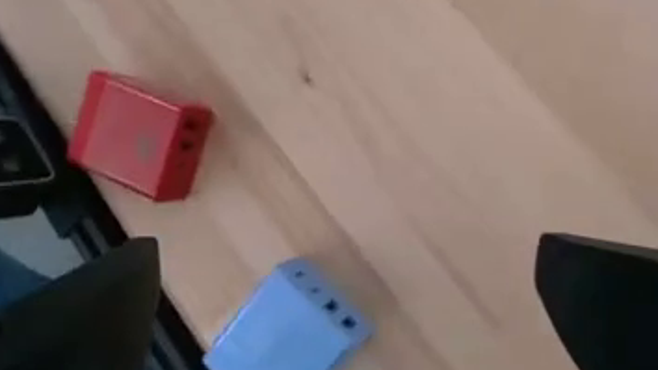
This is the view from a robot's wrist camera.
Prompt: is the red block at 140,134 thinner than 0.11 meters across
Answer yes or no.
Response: yes

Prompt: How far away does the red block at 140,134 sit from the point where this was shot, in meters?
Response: About 0.270 meters from the camera.

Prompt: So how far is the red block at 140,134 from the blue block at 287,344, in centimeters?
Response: I'd say 11.2 centimeters.

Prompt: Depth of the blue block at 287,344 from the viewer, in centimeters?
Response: Looks like 24.1 centimeters.

